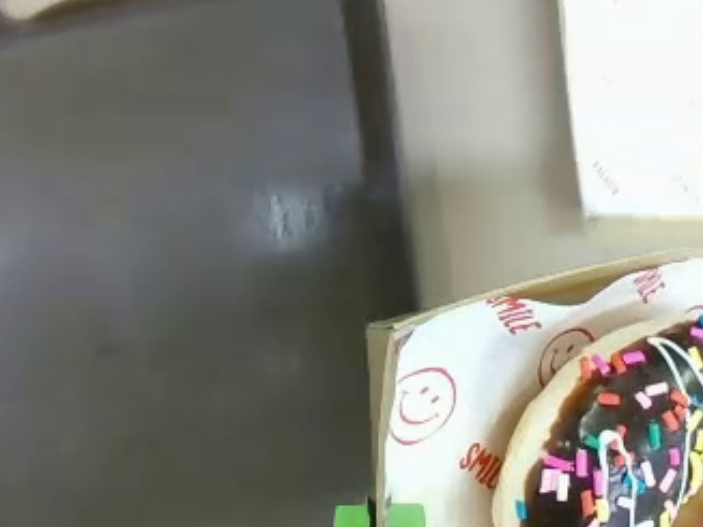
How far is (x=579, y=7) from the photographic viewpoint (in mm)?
352

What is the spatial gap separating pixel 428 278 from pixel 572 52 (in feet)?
0.427

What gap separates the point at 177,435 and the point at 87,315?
0.250 feet

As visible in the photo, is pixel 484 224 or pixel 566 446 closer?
pixel 566 446

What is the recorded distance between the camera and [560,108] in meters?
0.362

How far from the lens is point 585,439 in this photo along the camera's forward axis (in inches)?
5.77

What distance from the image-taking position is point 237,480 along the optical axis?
386 millimetres

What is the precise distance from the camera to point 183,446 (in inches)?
15.13

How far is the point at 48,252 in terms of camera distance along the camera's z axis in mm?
372

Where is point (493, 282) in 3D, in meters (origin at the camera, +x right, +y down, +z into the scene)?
(0.069, 0.009, 0.374)

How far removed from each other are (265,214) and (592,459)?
9.66 inches

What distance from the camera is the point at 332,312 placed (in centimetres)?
37.2

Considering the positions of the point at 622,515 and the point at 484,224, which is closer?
the point at 622,515

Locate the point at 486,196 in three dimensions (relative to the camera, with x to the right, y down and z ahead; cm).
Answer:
(6.4, -3.2, 36.8)

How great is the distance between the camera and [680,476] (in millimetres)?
153

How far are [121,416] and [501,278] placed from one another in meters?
0.204
